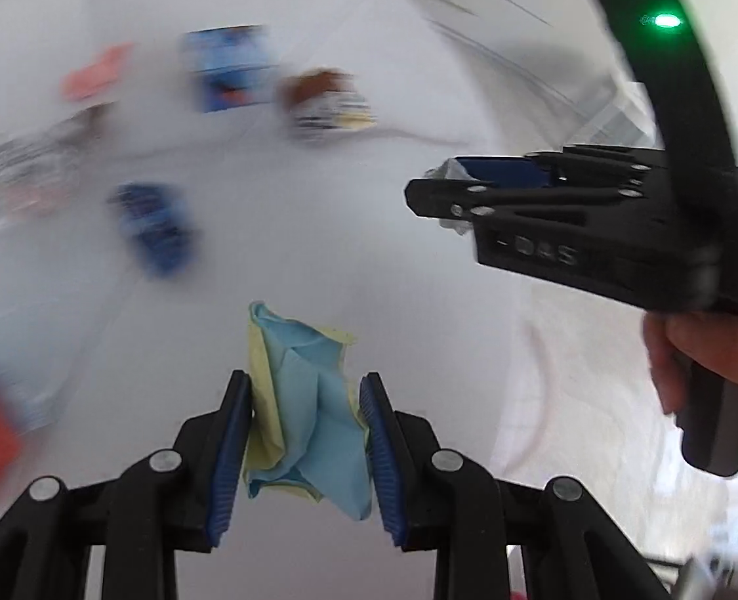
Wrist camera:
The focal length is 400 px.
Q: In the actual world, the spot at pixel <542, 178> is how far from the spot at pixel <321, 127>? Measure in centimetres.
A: 15.1
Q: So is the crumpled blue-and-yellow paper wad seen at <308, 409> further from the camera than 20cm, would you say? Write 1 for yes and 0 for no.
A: 0
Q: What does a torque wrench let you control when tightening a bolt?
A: The torque applied
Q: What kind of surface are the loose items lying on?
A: They're on a plain white surface.
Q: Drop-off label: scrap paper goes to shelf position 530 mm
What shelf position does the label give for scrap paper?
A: 530 mm
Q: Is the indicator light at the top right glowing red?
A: No, it's glowing green.
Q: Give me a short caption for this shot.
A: Gripper jaws around crumpled paper
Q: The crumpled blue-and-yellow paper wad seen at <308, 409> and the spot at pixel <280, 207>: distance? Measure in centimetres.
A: 16.7
